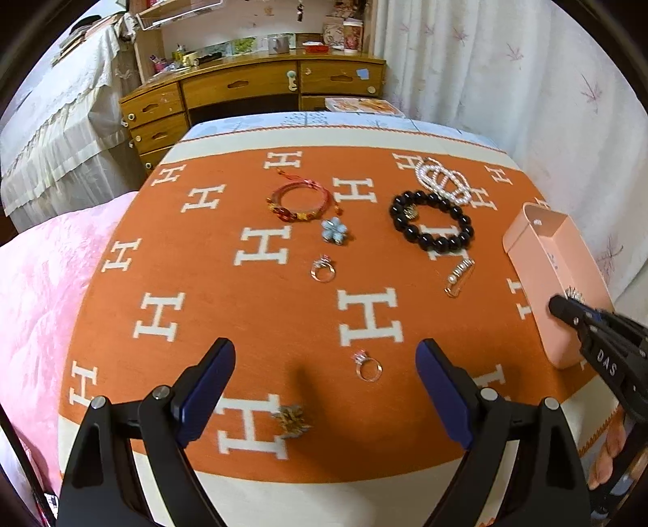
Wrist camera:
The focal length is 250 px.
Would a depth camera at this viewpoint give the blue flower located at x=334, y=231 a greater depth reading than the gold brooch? Yes.
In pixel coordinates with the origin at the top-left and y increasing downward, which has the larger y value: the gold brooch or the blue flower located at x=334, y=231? The gold brooch.
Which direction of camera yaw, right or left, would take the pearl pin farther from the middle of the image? Left.
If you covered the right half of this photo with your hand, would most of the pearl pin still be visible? No.
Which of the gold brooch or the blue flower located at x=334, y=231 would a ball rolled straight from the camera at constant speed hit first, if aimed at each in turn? The gold brooch.
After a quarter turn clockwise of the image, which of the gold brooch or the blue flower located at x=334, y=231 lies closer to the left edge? The gold brooch.
